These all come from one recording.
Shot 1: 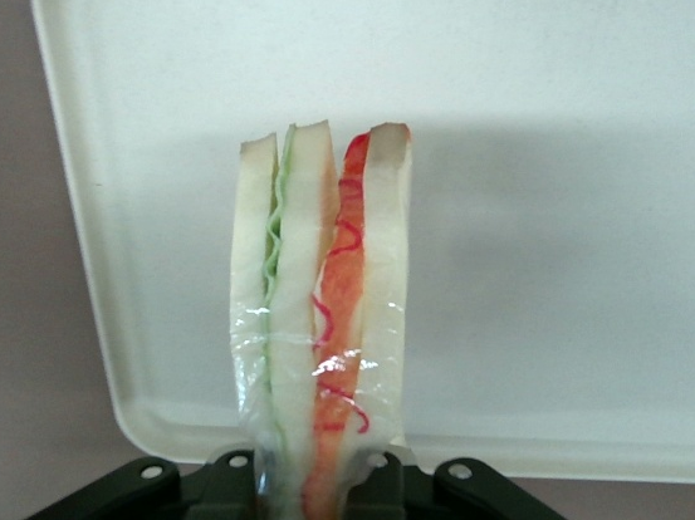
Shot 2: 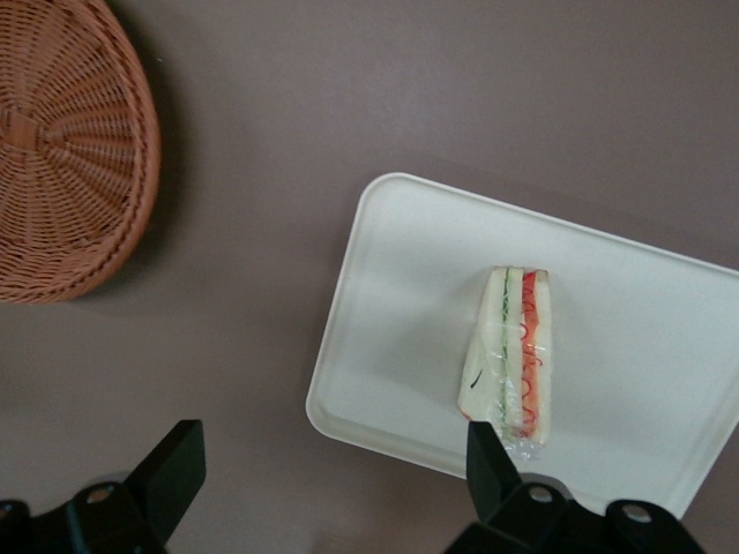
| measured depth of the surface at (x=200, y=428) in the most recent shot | 151 millimetres. |
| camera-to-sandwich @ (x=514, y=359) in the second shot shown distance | 345 millimetres. |
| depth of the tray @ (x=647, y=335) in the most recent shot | 392 millimetres. |
